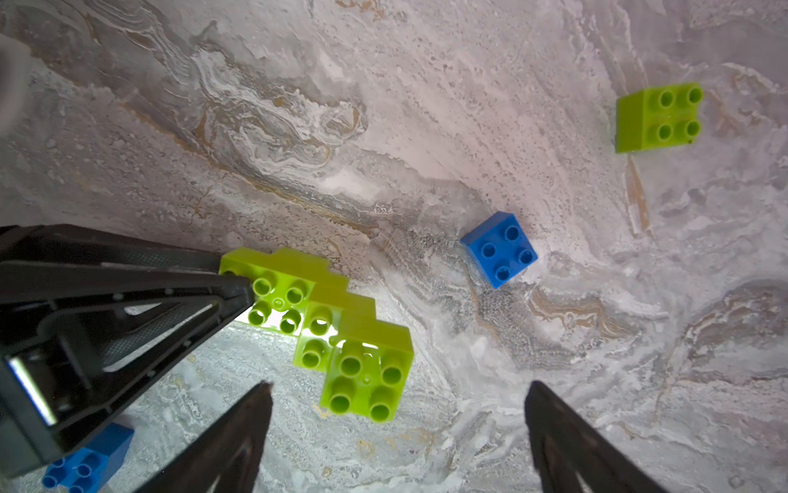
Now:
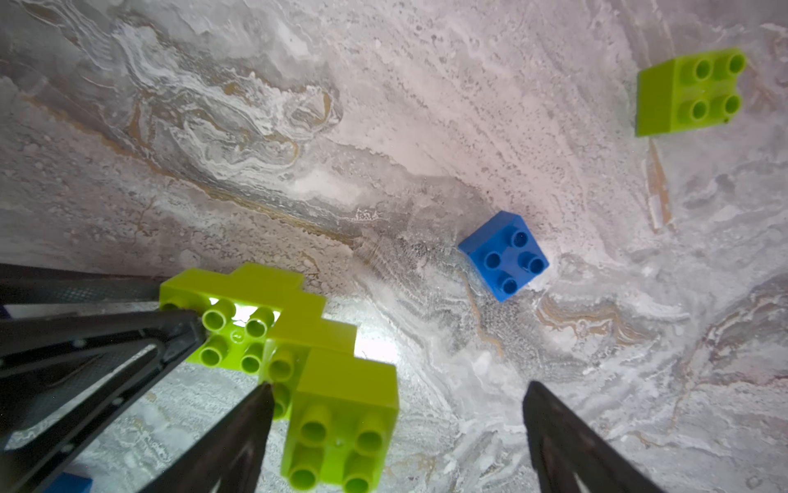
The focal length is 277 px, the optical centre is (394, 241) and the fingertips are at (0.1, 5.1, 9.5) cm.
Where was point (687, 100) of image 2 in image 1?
[655, 123]
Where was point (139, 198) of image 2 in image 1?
[199, 186]
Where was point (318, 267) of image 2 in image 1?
[340, 252]
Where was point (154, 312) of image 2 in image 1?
[218, 275]
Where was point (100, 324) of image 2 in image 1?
[184, 278]
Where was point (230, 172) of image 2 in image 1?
[273, 168]
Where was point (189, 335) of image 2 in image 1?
[242, 297]
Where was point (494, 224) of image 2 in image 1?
[492, 221]
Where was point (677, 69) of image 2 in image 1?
[646, 98]
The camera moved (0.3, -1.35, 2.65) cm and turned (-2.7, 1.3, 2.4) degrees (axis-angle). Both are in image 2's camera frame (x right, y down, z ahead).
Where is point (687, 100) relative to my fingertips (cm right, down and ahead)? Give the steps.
In image 1: (655, 123)
Lens distortion: small
Without the rotation = (655, 123) rotated by (2.7, -1.3, -2.4) degrees = (644, 99)
Parallax in x = 644 - 687 = -43 px
Pixels from centre = 644 - 394 = 250 px
Depth = (focal length * move right - pixels from centre * move ahead) / parallax = (277 * 0.3 - 250 * 2.65) / (-43) = (83.1 - 662.5) / (-43) = -579.4 / (-43) = 13.5 cm
Right of the camera ~ 14.4 cm
Down from the camera ~ -6.4 cm
From the fingertips = (right, down, depth) - fingertips = (14.4, -6.4, 13.5) - (0.1, 5.1, 9.5) = (14.3, -11.5, 4.0) cm
Between the fingers? no
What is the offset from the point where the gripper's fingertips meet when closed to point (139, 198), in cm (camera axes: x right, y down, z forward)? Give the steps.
In image 1: (199, 186)
Lens distortion: small
Without the rotation = (199, 186) rotated by (2.7, -1.3, -2.4) degrees = (185, 180)
Parallax in x = 185 - 139 = 46 px
Pixels from centre = 185 - 394 = -209 px
Depth = (focal length * move right - pixels from centre * move ahead) / parallax = (277 * 0.3 - (-209) * 2.65) / 46 = (83.1 - (-553.85)) / 46 = 636.95 / 46 = 13.8 cm
Right of the camera = (x - centre x) * depth / focal length = (139 - 394) * 13.8 / 277 = -12.7 cm
Down from the camera = (y - centre y) * depth / focal length = (198 - 241) * 13.8 / 277 = -2.1 cm
From the fingertips = (right, down, depth) - fingertips = (-12.7, -2.1, 13.8) - (0.1, 5.1, 9.5) = (-12.8, -7.2, 4.3) cm
Between the fingers? no
